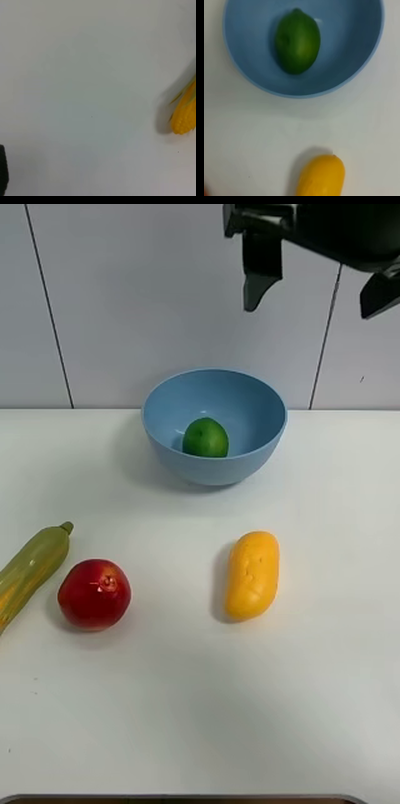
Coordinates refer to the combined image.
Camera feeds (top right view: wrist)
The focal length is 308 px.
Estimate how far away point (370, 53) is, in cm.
34.3
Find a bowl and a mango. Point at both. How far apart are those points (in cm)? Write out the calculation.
Bowl: at (361, 56), depth ~ 35.9 cm
Mango: at (316, 194), depth ~ 37.1 cm
Gap across the image ~ 17.1 cm
Depth gap = 37.1 - 35.9 = 1.2 cm
Total distance = sqrt(gap across the image**2 + depth gap**2) = sqrt(17.1**2 + 1.2**2) = 17.1 cm
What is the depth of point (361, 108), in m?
0.43
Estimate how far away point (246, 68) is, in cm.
37.9
